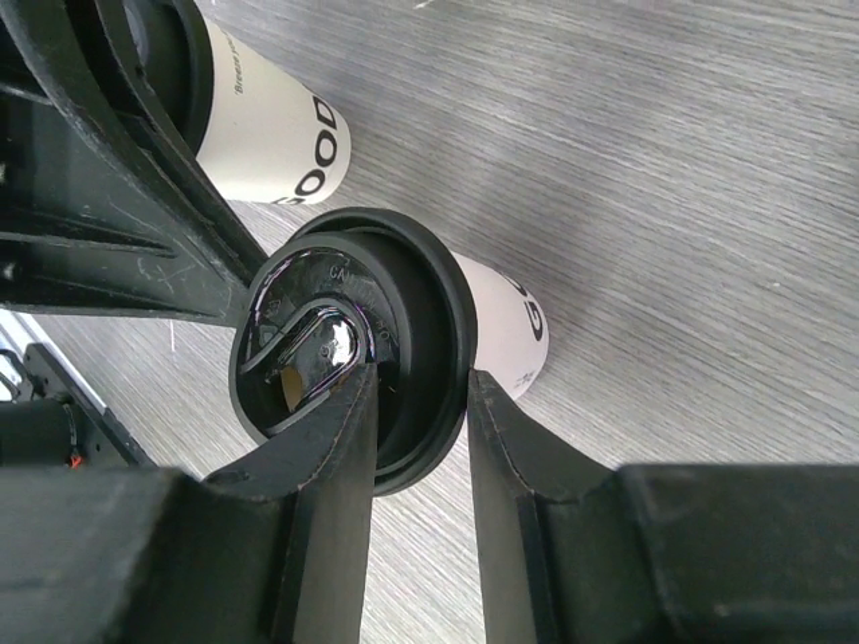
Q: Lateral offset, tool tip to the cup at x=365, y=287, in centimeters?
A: To be in line with the cup at x=365, y=287, the fingertips should slide 1.6 cm to the left.
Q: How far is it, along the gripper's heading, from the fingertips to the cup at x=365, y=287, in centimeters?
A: Along the gripper's pointing direction, the cup at x=365, y=287 lies ahead of the fingertips by 2.1 cm.
